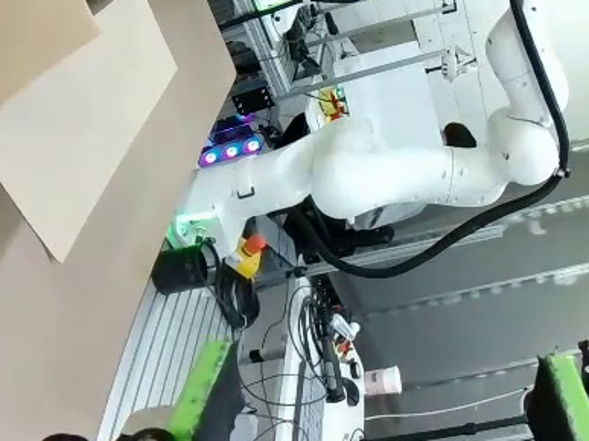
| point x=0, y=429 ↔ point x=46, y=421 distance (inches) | 2.4 |
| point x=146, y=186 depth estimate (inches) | 32.2 |
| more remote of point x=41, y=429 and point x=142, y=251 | point x=142, y=251 |
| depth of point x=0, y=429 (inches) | 16.2 |
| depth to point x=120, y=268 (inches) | 26.9 |
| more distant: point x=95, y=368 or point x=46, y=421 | point x=95, y=368 |
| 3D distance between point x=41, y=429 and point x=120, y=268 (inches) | 10.4 |
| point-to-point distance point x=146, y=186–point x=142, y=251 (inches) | 4.7 |
